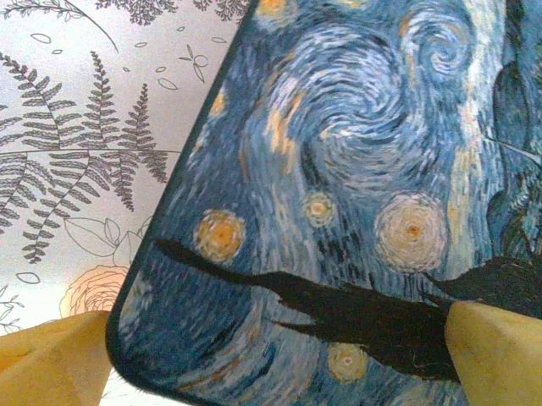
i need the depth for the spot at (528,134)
It's about 10.5 centimeters away.
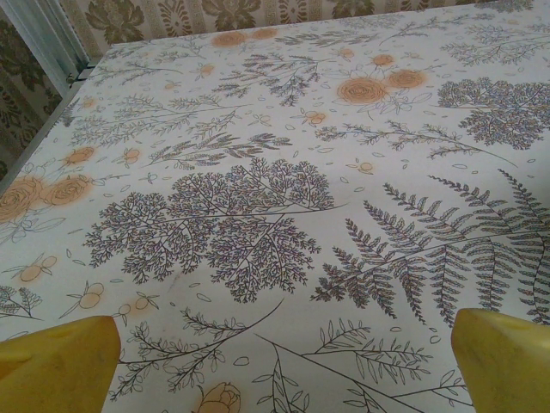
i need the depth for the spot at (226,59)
It's about 34.7 centimeters away.
